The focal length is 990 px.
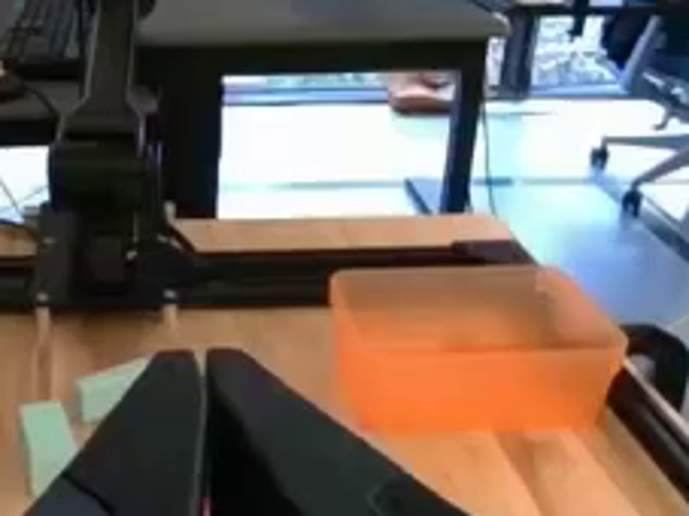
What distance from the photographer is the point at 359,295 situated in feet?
2.626

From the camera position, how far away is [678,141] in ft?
11.931

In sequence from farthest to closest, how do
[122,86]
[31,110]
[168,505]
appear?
1. [31,110]
2. [122,86]
3. [168,505]

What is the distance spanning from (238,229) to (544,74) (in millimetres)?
2980

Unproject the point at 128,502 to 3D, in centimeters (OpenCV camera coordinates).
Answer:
(-1.5, 1.7, 6.9)

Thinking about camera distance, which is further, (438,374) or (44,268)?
(44,268)

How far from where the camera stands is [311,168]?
10.411 ft

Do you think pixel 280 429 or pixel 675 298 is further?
pixel 675 298

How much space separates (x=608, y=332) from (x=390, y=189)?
2.336 meters

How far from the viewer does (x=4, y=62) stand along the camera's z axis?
1173 millimetres

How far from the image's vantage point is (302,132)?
3.493 m

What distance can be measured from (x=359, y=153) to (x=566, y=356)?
2654mm

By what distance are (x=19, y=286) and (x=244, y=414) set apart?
770 millimetres

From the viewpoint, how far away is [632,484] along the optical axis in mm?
707

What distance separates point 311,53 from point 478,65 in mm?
252

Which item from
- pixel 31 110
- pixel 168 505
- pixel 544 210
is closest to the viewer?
pixel 168 505

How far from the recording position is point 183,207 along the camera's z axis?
1220 millimetres

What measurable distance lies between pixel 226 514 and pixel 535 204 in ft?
11.008

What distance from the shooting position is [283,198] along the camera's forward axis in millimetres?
2955

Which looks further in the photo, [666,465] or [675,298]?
[675,298]

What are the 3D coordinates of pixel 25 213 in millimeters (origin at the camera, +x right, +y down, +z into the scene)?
(-324, -44, 965)

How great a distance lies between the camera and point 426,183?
10.309 ft

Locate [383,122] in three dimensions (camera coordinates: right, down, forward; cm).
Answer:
(12.2, -48.3, 362.0)
